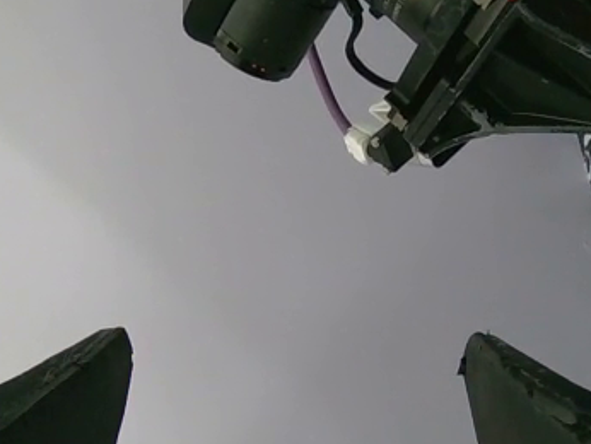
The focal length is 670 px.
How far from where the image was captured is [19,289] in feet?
2.092

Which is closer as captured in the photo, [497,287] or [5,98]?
[497,287]

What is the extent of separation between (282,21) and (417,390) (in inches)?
16.03

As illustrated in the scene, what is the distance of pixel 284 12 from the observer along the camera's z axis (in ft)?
0.971

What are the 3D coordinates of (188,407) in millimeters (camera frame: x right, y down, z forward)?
(-100, 174, 617)

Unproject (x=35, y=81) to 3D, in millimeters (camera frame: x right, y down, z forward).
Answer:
(-257, -138, 669)

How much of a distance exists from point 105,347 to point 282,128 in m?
0.532

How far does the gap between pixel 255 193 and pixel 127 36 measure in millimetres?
206

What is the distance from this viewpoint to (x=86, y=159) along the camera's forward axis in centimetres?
65.8

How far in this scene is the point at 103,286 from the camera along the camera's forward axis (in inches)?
25.15

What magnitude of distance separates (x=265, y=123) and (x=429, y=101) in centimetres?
38.1

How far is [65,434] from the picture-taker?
0.360ft

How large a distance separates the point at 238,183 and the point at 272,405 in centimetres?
21.3

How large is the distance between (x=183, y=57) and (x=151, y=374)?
1.013ft

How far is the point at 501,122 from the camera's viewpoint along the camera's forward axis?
276mm

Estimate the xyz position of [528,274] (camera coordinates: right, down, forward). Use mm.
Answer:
(216, 48, 610)

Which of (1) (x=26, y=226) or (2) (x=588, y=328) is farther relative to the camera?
(1) (x=26, y=226)

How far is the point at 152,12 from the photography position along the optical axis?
677 mm

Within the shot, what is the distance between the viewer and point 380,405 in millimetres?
604

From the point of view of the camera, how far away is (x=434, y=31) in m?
0.264

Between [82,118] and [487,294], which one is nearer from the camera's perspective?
[487,294]
